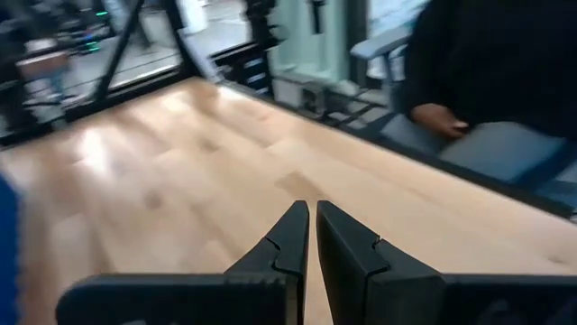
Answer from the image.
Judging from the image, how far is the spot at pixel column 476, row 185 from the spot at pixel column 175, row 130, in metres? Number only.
0.461
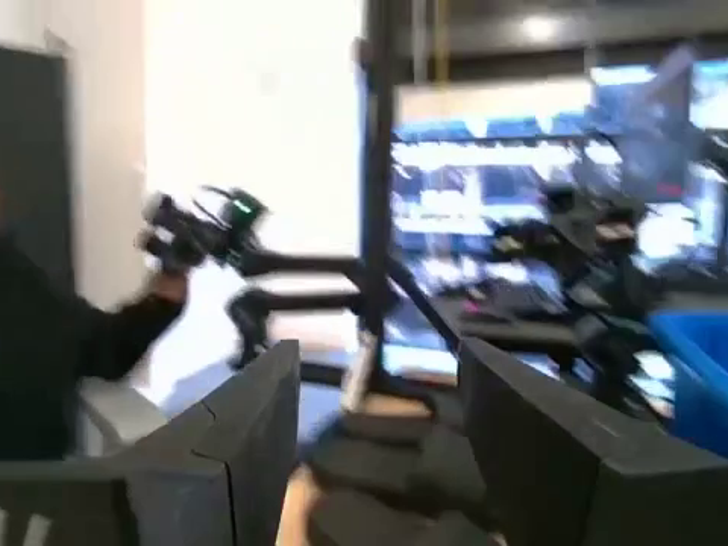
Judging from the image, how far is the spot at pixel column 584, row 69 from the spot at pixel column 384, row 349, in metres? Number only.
3.006
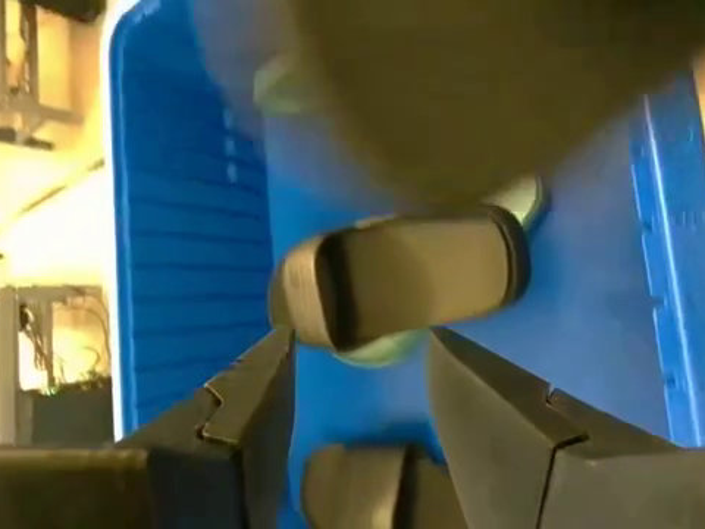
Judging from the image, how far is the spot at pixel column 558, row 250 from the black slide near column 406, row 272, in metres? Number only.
0.126
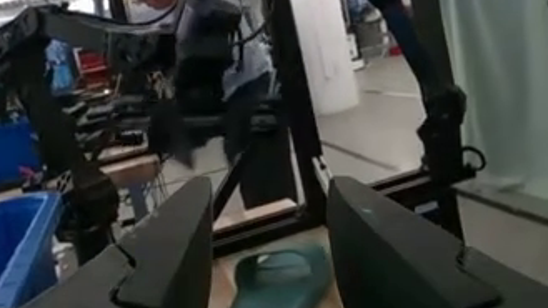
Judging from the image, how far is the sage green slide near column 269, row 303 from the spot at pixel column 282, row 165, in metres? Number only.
0.354
